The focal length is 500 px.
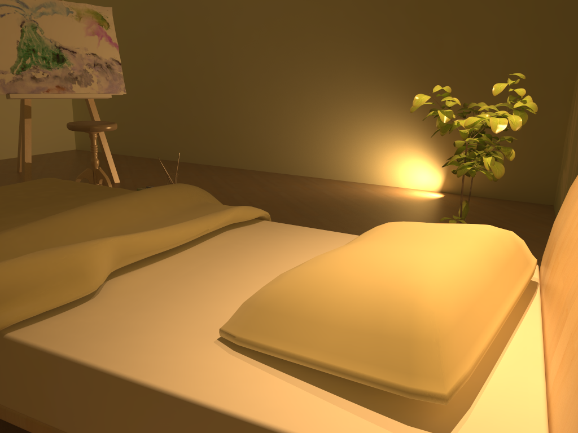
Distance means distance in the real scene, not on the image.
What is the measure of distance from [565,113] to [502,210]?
2.96 ft

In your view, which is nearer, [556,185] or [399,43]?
[556,185]

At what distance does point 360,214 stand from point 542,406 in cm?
272

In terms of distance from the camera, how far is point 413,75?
425cm

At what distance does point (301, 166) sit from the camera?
4872mm

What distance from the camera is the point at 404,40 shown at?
4.21 meters

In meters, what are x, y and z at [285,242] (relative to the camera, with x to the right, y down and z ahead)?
(-0.01, 0.08, 1.65)

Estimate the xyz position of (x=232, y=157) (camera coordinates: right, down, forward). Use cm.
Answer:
(-58, -61, 518)

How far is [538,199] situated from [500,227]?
973mm

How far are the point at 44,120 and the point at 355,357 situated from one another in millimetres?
5729

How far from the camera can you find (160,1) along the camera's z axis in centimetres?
512

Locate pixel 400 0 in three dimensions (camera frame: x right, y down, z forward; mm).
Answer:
(926, -1793, 4157)

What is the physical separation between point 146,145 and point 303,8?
91.3 inches

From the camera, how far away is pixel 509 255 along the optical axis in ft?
3.92

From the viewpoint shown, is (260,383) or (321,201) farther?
(321,201)

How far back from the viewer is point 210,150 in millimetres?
5277

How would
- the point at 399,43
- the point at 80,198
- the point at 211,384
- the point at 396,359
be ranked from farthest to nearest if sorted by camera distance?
the point at 399,43
the point at 80,198
the point at 211,384
the point at 396,359

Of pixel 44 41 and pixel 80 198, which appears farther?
pixel 44 41

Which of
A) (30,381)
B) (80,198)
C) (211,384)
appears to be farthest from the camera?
(80,198)

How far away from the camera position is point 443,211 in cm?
372

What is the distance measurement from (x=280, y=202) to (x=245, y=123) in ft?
4.94

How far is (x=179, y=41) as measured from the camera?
5134 millimetres

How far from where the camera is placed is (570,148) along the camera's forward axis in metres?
3.38
